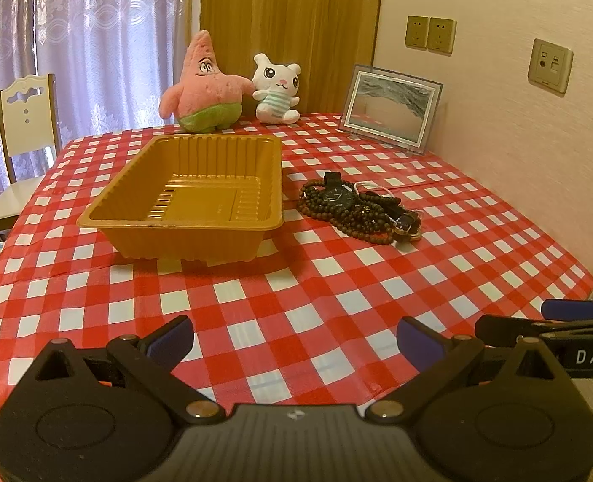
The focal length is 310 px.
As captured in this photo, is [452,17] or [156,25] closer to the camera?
[452,17]

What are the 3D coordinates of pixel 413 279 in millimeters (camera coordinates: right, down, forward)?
(129, 42, 329)

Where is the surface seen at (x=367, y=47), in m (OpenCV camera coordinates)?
(0.212, -0.574, 0.791)

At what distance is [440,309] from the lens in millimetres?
291

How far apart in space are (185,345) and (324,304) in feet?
0.62

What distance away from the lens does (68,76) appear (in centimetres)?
108.7

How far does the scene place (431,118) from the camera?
0.61 metres

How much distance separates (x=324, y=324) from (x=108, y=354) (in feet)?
0.71

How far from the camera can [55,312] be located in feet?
0.78

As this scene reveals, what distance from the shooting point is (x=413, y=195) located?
495 millimetres

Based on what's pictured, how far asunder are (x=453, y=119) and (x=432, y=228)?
14.31 inches

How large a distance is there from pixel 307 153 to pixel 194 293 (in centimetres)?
40.4

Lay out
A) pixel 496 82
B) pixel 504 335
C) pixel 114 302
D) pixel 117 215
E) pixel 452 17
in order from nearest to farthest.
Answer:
pixel 504 335
pixel 114 302
pixel 117 215
pixel 496 82
pixel 452 17

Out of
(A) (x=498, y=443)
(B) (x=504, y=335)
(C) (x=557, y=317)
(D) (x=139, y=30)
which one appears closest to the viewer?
(A) (x=498, y=443)

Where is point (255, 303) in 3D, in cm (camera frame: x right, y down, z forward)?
(-3.9, 5.9, 28.9)

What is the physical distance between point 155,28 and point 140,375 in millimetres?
1644

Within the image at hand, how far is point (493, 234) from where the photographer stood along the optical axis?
41.7 centimetres

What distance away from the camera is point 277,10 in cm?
64.6

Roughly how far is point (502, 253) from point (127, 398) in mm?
462

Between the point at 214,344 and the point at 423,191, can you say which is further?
the point at 423,191

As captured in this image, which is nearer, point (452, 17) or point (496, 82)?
point (496, 82)

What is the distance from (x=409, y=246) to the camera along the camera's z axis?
1.240 ft

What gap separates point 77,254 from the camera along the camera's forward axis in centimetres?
31.1
